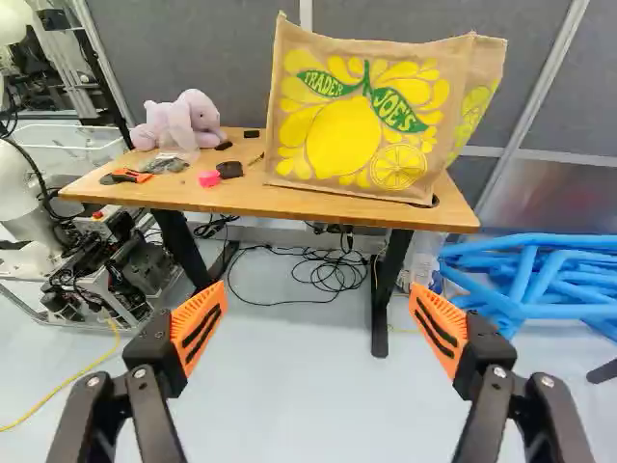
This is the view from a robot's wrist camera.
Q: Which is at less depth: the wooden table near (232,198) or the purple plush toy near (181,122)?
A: the wooden table
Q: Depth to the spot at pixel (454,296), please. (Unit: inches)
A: around 44.5 in
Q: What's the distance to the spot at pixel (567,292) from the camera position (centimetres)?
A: around 100.4 cm
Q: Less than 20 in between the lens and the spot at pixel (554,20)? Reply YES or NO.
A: NO
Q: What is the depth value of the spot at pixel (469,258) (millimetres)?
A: around 1201 mm
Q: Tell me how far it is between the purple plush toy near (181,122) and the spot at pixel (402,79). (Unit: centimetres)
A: around 63.2 cm
